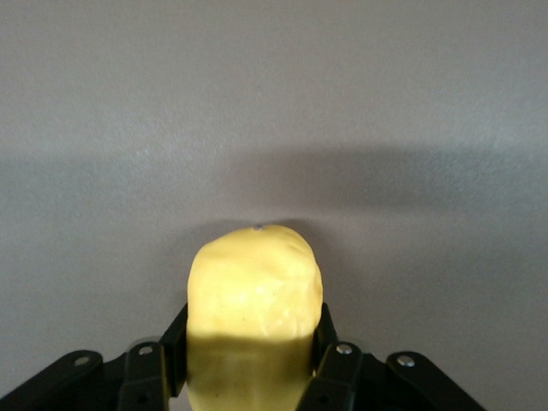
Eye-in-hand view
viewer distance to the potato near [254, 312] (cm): 12.4
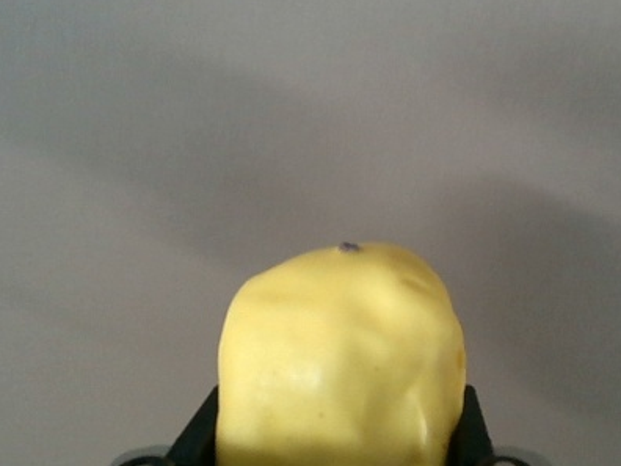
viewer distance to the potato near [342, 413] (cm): 12.8
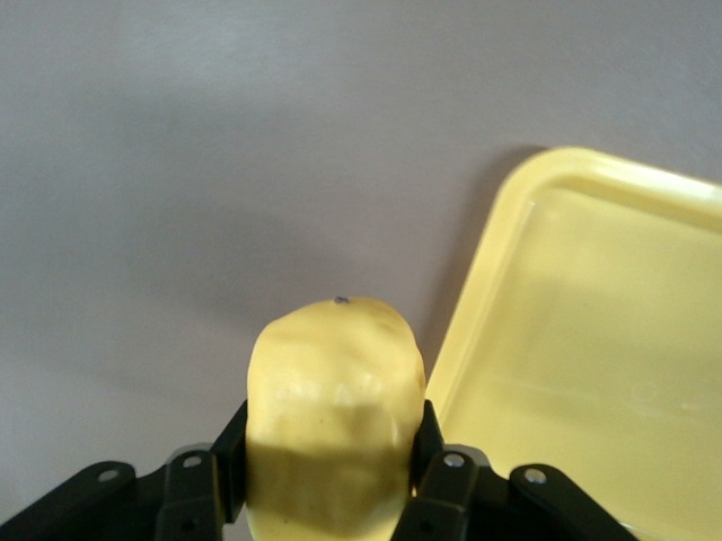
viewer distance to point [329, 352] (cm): 13.3
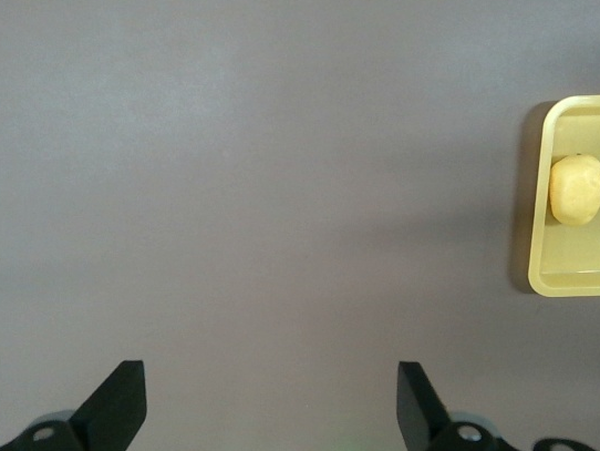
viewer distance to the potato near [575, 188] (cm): 52.4
